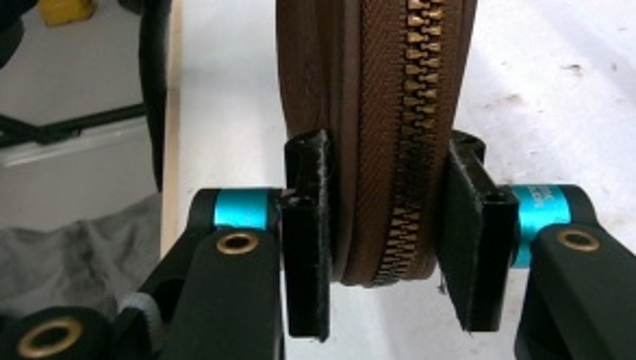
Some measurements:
Measured from the camera, the farther of the surface at (74, 168) and the surface at (556, 293) is the surface at (74, 168).
The surface at (118, 194) has a depth from the camera of 1.34 metres.
The surface at (44, 139) appears at a camera distance of 1.55 metres.
The camera's distance to the surface at (107, 228) comes out to 0.38 metres.
Of the surface at (469, 196) and the surface at (83, 150), the camera is farther from the surface at (83, 150).
In the real scene, the surface at (44, 139) and the surface at (74, 168) are separated by 0.19 metres, point to point.
